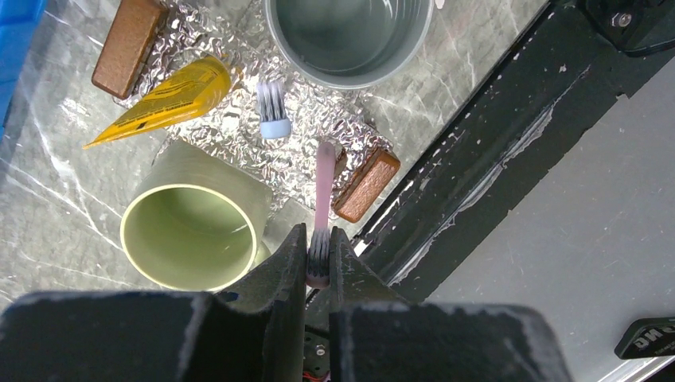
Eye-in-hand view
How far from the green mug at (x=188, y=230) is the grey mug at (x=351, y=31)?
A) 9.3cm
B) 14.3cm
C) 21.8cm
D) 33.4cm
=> C) 21.8cm
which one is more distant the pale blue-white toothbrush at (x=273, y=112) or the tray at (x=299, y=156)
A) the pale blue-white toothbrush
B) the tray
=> B) the tray
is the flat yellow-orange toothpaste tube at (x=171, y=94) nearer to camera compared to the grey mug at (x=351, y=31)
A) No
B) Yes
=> B) Yes
